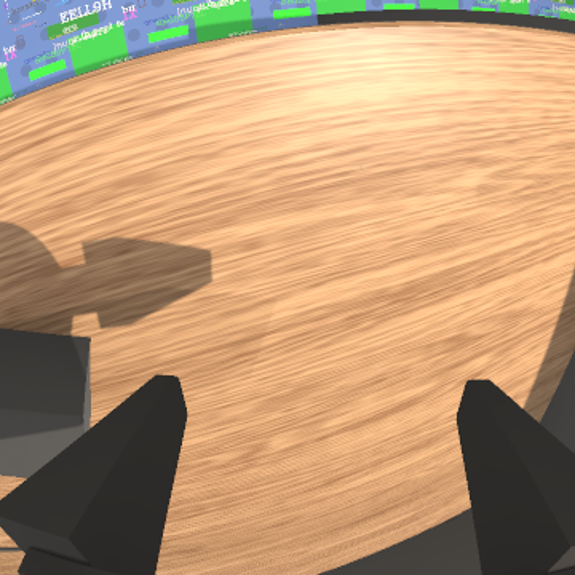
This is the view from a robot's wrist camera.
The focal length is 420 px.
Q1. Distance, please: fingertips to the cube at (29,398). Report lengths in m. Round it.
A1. 0.11 metres

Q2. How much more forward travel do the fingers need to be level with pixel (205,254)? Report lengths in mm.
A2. 80 millimetres

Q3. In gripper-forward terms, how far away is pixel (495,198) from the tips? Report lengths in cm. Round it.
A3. 13 centimetres

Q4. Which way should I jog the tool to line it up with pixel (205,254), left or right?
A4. left

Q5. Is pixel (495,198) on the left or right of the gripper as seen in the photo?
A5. right

